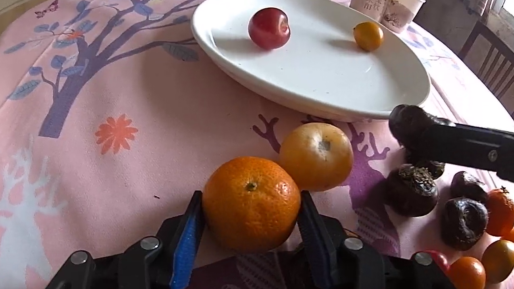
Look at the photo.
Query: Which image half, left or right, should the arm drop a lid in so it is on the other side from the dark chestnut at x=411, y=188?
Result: left
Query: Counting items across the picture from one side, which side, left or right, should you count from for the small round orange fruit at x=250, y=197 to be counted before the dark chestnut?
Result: left
